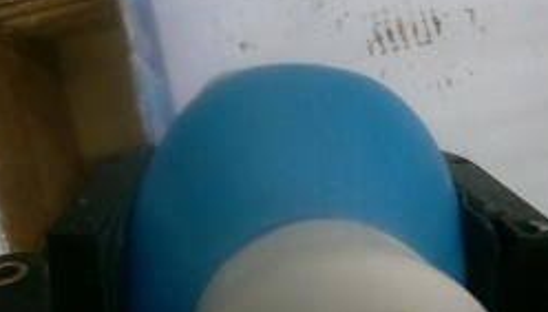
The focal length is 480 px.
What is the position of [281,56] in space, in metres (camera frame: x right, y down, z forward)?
(0.006, -0.092, 0.442)

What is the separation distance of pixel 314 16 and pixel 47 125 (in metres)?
0.251

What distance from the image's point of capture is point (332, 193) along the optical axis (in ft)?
0.244

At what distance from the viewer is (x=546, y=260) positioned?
77 millimetres

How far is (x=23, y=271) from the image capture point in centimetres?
6.6

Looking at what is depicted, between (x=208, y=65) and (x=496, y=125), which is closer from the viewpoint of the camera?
(x=208, y=65)

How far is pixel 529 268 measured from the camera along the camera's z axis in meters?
0.077

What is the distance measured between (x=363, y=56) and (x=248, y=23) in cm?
11.1

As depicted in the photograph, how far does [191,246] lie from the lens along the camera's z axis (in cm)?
7.4

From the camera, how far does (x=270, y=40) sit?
1.440 feet

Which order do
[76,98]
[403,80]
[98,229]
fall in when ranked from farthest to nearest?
[403,80]
[76,98]
[98,229]

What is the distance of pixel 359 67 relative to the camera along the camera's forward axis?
0.452 metres

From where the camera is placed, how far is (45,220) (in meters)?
0.326

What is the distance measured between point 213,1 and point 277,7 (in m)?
0.059

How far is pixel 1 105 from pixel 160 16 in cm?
17.5

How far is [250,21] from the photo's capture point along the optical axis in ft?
1.426

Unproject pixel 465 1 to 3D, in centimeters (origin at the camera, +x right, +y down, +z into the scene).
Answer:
(17.6, -14.4, 45.7)

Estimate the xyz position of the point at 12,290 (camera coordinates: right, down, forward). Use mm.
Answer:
(-35, 18, 62)

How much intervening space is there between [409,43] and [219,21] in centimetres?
17.7

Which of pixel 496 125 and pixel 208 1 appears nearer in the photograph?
pixel 208 1

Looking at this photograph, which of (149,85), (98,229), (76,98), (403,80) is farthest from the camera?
(403,80)

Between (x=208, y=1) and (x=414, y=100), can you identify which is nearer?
(x=208, y=1)

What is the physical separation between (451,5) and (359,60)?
100 mm
